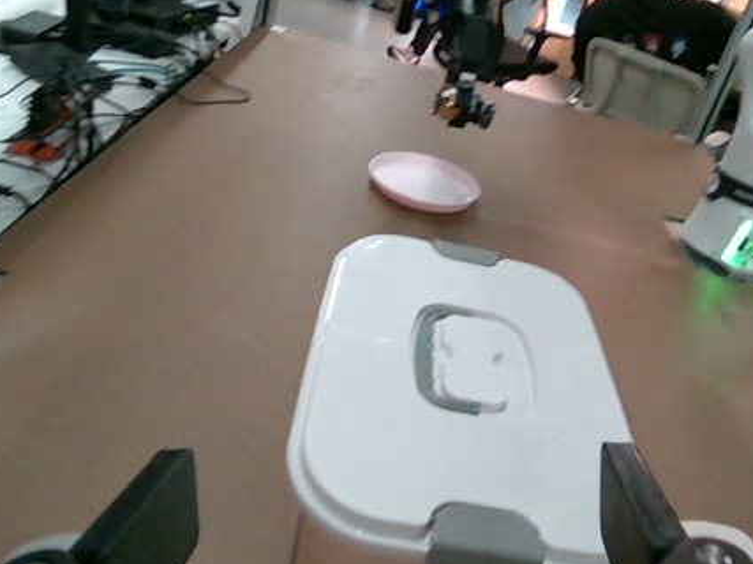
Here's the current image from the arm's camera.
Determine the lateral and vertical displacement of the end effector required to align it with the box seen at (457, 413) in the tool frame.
Right 0.7 inches, down 4.2 inches
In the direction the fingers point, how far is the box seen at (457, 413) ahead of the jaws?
~11.2 inches
